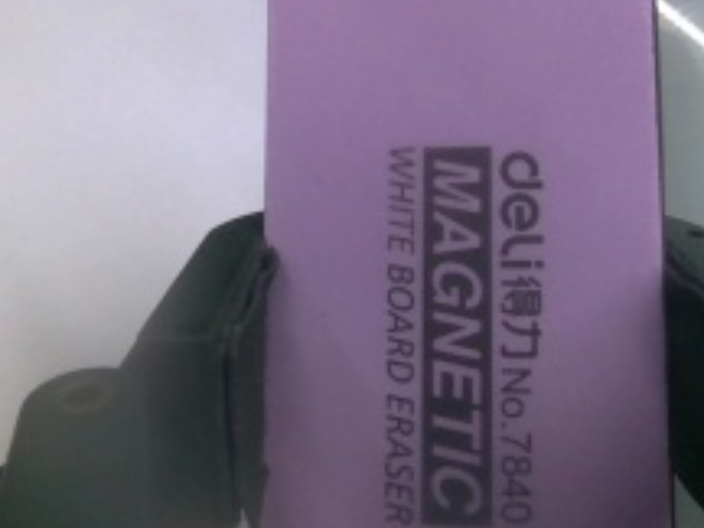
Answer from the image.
depth reading for pixel (8, 180)	28.8 cm
the purple whiteboard eraser located at (461, 255) camera range	8.5 cm
camera-to-pixel (281, 193) distance	9.0 cm
pixel (47, 311) depth value	25.9 cm
pixel (418, 92) distance from lens	8.7 cm
depth to pixel (627, 382)	8.2 cm
